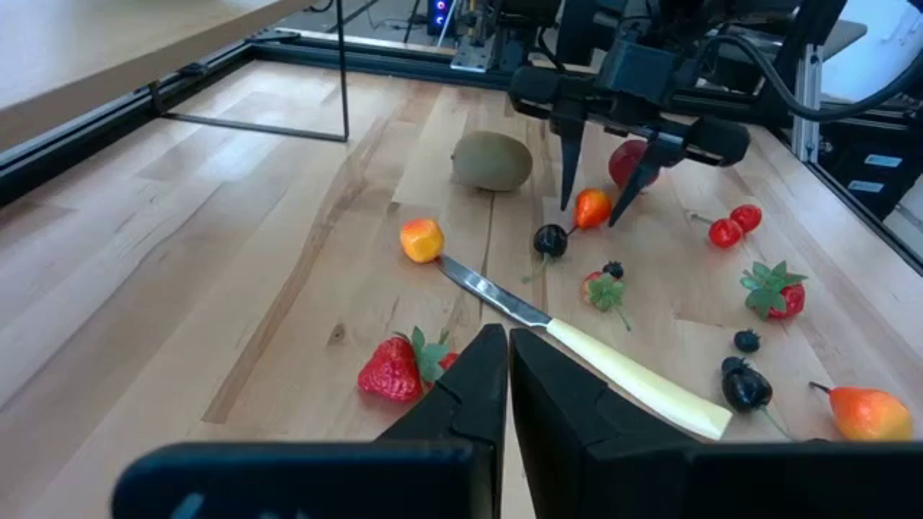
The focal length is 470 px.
Looking at this photo, what's the depth of the kiwi?
40.5 cm
Tool tip moves 9 cm along its heading. Still short of the knife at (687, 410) afterwards? Write 1 for yes and 0 for no.
1
How far off is the strawberry at (773, 286) from the hand's fingertips?
28.9 cm
Is the knife on the left or right of the gripper as seen in the photo?
right
Where is the knife vertically relative to where my hand is pointing, in the wrist camera image?
10.1 cm down
